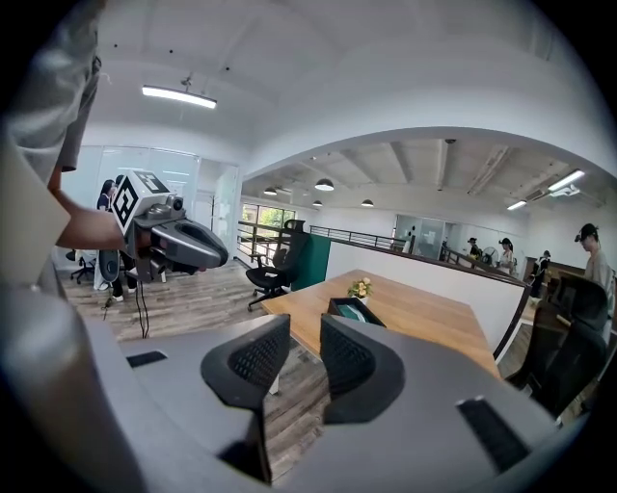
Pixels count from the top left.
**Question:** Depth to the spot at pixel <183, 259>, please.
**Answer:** 14.0 cm

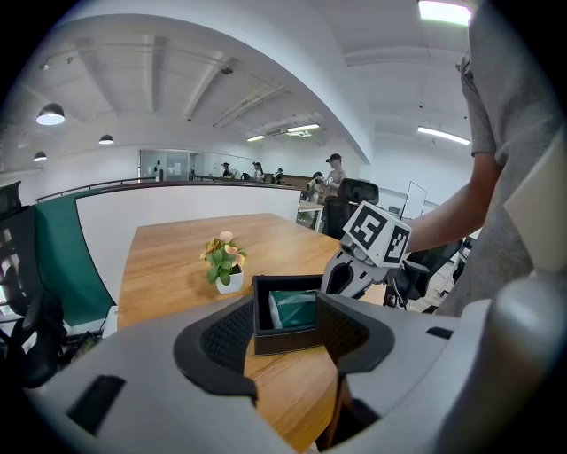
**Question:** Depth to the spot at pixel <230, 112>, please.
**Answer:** 354.2 cm

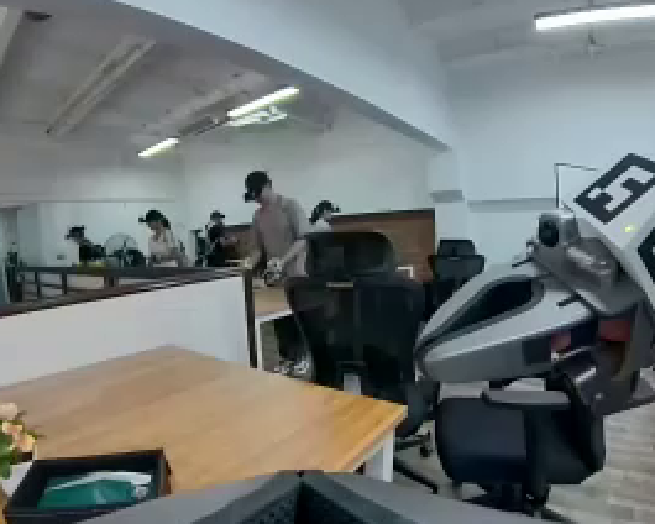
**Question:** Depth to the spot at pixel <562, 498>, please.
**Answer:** 134.4 cm

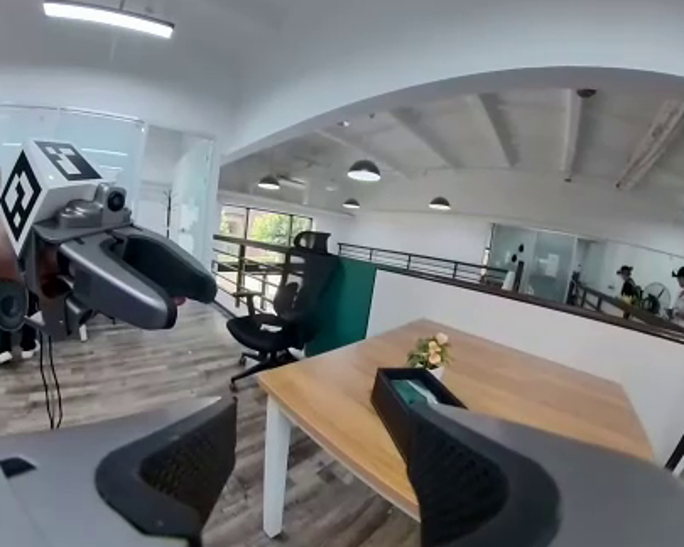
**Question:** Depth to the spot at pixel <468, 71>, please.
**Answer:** 113.4 cm

